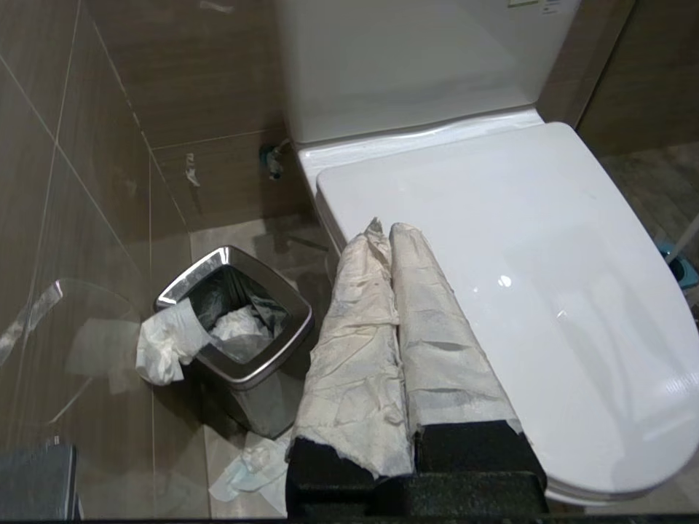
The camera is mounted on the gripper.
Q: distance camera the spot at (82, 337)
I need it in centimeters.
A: Estimated at 48.3 centimeters.
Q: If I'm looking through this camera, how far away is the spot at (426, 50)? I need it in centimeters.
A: Looks like 64.6 centimeters.
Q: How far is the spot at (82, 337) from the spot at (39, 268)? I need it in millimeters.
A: Roughly 95 millimeters.
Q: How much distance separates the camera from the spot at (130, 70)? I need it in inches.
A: About 32.7 inches.
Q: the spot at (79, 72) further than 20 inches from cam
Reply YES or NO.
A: YES
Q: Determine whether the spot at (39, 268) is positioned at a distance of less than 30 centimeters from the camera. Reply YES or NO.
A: NO
